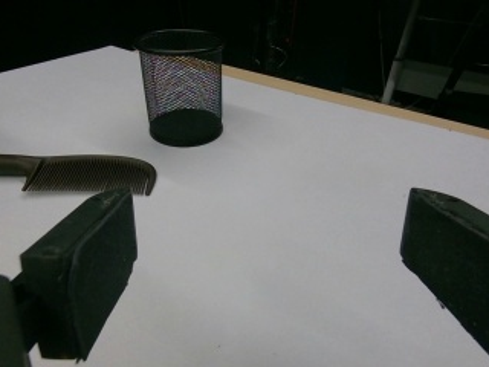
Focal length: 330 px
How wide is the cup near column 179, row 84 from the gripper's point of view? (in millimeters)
The cup near column 179, row 84: about 75 millimeters.

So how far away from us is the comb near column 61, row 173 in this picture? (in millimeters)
About 293 millimeters from the camera.

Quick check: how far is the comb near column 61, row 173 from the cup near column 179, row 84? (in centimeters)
13.2 centimeters or so.

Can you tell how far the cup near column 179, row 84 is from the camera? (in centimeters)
Somewhere near 31.0 centimeters.

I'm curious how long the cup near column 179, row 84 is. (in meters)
Best guess, 0.127 meters.

